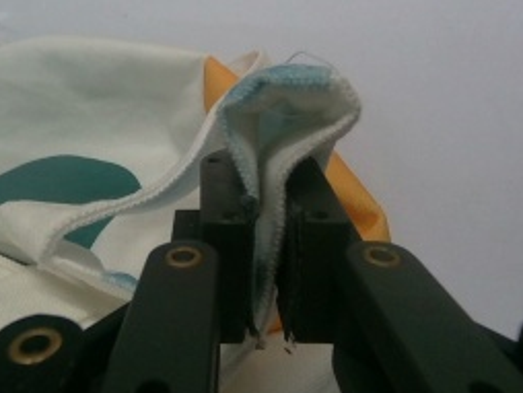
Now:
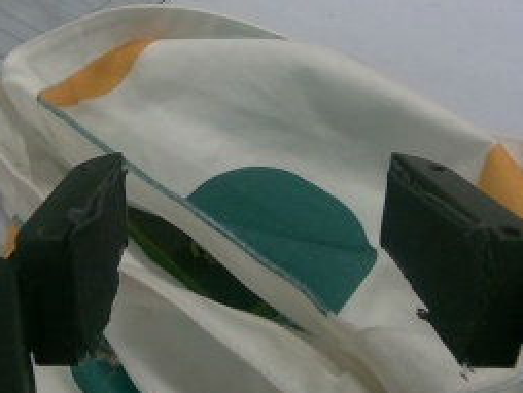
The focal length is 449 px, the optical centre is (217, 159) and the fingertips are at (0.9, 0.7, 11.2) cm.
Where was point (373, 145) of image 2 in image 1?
[129, 101]
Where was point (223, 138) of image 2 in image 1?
[2, 145]
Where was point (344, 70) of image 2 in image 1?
[81, 45]
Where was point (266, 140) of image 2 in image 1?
[42, 134]
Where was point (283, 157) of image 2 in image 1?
[61, 144]
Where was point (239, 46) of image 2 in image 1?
out of view
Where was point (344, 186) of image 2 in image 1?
[119, 150]
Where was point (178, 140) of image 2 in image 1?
out of view
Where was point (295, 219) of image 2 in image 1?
[72, 193]
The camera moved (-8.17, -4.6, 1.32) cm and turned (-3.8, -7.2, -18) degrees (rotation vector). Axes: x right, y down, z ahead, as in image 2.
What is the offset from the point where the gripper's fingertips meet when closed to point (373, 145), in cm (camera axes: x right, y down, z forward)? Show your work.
Same point in image 1: (129, 101)
Lens distortion: small
Corrected for the turn = (129, 101) rotated by (3.8, 7.2, 18) degrees = (212, 56)
Disparity in x = 212 - 373 = -161 px
Pixels from centre = 212 - 217 = -5 px
Depth = (focal length × move right - pixels from centre × move ahead) / disparity = (449 × (-8.17) - (-5) × 1.32) / (-161) = (-3668.33 - (-6.6)) / (-161) = -3661.73 / (-161) = 22.7 cm
Right of the camera = (x - centre x) × depth / focal length = (373 - 217) × 22.7 / 449 = 7.9 cm
Down from the camera = (y - centre y) × depth / focal length = (145 - 159) × 22.7 / 449 = -0.7 cm
From the fingertips = (right, down, depth) - fingertips = (7.9, -0.7, 22.7) - (0.9, 0.7, 11.2) = (7.0, -1.4, 11.5) cm
If I closed now, would that point be between the fingertips? no
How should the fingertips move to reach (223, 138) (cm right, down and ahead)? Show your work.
Same point in image 1: (2, 145)
Lens distortion: small
Corrected for the turn = (2, 145) rotated by (3.8, 7.2, 18) degrees = (84, 62)
Disparity in x = 84 - 223 = -139 px
Pixels from centre = 84 - 217 = -133 px
Depth = (focal length × move right - pixels from centre × move ahead) / disparity = (449 × (-8.17) - (-133) × 1.32) / (-139) = (-3668.33 - (-175.56)) / (-139) = -3492.77 / (-139) = 25.1 cm
Right of the camera = (x - centre x) × depth / focal length = (223 - 217) × 25.1 / 449 = 0.3 cm
Down from the camera = (y - centre y) × depth / focal length = (138 - 159) × 25.1 / 449 = -1.2 cm
From the fingertips = (right, down, depth) - fingertips = (0.3, -1.2, 25.1) - (0.9, 0.7, 11.2) = (-0.6, -1.9, 13.9) cm
If I closed now, would that point be between the fingertips? no
